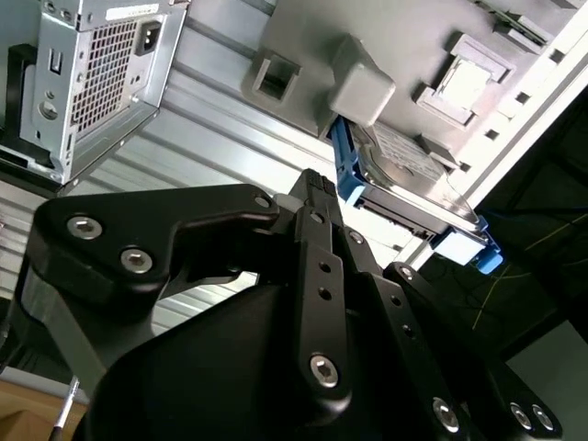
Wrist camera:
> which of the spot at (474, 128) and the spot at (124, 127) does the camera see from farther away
The spot at (474, 128).
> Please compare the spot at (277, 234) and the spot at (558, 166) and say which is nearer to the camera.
The spot at (277, 234).
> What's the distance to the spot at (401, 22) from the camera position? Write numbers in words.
Thirty centimetres.
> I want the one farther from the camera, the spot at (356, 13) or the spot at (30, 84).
The spot at (356, 13).
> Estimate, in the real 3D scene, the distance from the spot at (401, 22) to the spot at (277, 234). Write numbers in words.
Twenty-seven centimetres.
